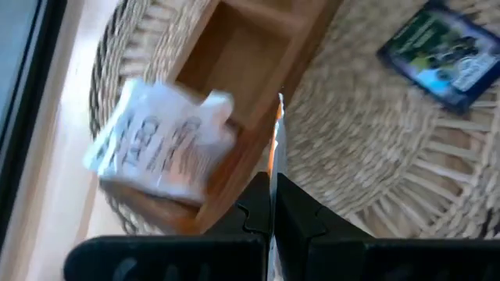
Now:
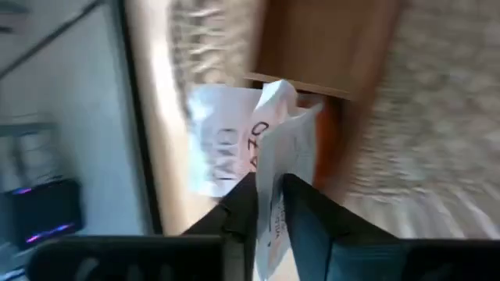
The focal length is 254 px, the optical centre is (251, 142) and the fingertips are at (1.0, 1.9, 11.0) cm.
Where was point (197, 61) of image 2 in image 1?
[122, 64]
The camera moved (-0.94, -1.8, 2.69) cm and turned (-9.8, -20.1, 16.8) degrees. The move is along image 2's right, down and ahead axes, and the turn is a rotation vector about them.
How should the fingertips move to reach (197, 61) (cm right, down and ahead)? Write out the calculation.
In image 1: (122, 64)
Lens distortion: small
Without the rotation = (122, 64) rotated by (9.8, 20.1, -16.8) degrees = (194, 53)
Disparity in y = 53 - 61 = -8 px, too small to triangulate
Estimated depth ≈ 24.7 cm
Right of the camera = (x - centre x) * depth / focal length = (197 - 251) * 24.7 / 254 = -5.3 cm
Down from the camera = (y - centre y) * depth / focal length = (61 - 142) * 24.7 / 254 = -7.9 cm
Offset = (right, down, depth) - fingertips = (-5.3, -7.9, 24.7) - (1.0, 1.9, 11.0) = (-6.3, -9.8, 13.7) cm
Would the fingertips close on that exact spot? no
